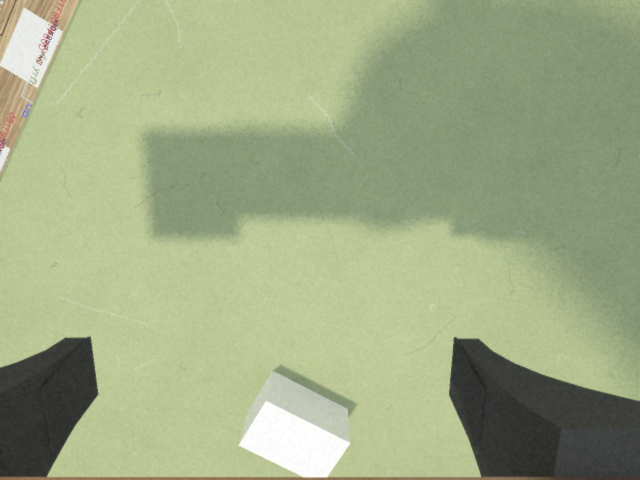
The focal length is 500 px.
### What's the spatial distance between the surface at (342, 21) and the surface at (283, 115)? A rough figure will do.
40 millimetres.

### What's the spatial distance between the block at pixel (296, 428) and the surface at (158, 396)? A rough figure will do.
67 millimetres.

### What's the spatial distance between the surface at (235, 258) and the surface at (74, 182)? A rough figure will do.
70 millimetres.

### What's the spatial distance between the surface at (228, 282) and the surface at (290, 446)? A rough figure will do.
71 millimetres.

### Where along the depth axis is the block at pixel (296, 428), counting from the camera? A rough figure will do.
199 millimetres.

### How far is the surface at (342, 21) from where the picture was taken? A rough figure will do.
181 millimetres.

